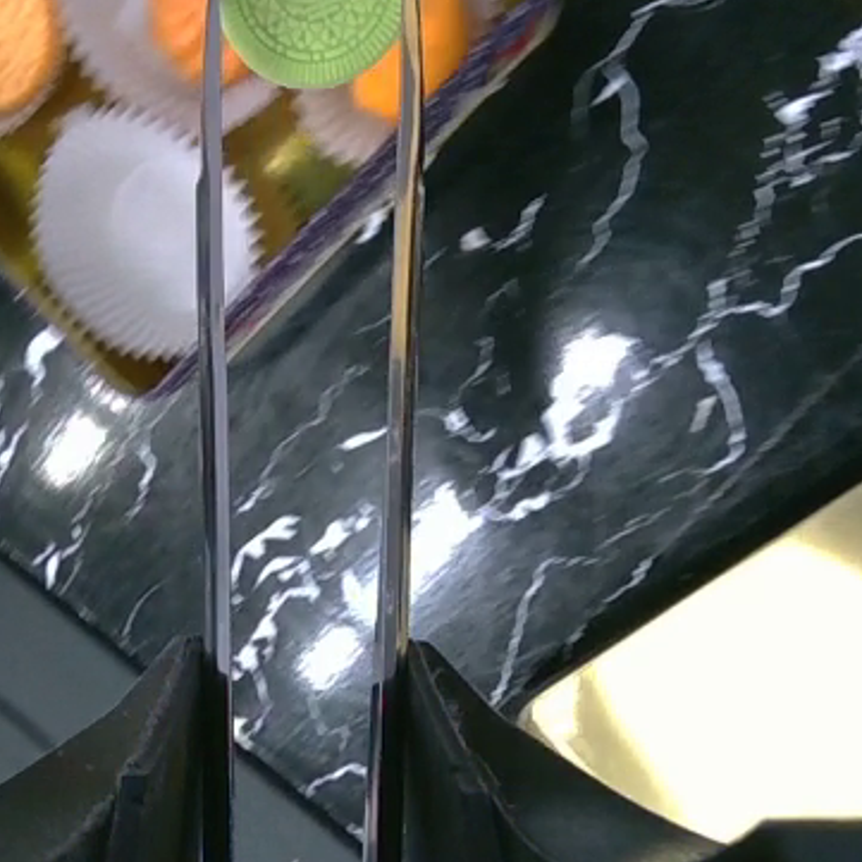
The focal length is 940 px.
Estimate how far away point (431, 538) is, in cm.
32.6
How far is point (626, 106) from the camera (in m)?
0.276
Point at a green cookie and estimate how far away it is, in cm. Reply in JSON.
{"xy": [309, 20], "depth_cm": 19.5}
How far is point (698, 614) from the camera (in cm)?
31.1
